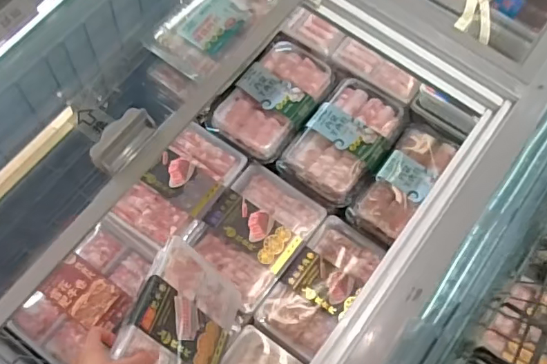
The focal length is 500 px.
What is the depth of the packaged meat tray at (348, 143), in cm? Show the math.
Endpoints: (382, 94), (307, 194)
Actual span ≈ 22.9 cm
Apparent span = √((382 - 307)² + (194 - 94)²) = 125 px
Distance from the camera = focal length · actual span / apparent span = 500 · 22.9 / 125 = 91.6 cm
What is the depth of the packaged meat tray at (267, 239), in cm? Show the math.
Endpoints: (323, 208), (242, 311)
Actual span ≈ 23.1 cm
Apparent span = √((323 - 242)² + (311 - 208)²) = 131 px
Distance from the camera = focal length · actual span / apparent span = 500 · 23.1 / 131 = 88.2 cm
